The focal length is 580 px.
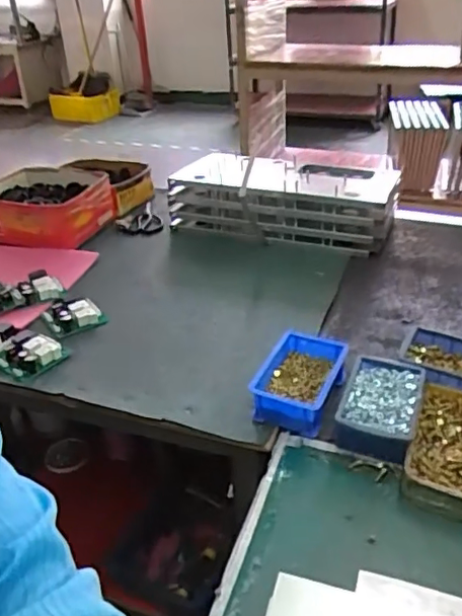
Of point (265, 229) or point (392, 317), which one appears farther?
point (265, 229)

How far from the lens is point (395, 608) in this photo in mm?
439

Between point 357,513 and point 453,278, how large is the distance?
1.945 ft

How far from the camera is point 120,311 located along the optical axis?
1.032 metres

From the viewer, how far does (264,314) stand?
100.2 centimetres

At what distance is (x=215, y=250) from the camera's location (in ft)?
3.960

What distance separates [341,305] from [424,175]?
181.6 centimetres

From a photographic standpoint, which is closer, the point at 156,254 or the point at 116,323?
the point at 116,323

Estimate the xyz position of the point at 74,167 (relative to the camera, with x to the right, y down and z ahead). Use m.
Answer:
(-0.368, -0.330, 1.359)

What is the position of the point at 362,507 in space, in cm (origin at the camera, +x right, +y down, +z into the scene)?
(14.9, 22.6, 67.3)

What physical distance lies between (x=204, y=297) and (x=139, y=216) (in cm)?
40.6

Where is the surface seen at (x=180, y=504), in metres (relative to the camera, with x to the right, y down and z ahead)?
(-0.109, 0.426, 1.290)

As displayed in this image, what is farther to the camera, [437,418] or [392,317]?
[392,317]

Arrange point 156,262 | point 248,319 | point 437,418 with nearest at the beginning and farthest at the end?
point 437,418 < point 248,319 < point 156,262

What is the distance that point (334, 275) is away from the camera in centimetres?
113.4

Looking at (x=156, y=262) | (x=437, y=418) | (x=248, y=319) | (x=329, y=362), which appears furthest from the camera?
(x=156, y=262)

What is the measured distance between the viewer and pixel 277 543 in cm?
63.4

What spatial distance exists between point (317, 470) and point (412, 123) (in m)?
2.222

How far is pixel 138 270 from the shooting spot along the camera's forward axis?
1.121m

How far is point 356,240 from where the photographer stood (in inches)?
46.42

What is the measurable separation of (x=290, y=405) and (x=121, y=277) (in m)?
0.485

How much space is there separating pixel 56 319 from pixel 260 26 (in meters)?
1.770

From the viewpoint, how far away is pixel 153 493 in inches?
51.91
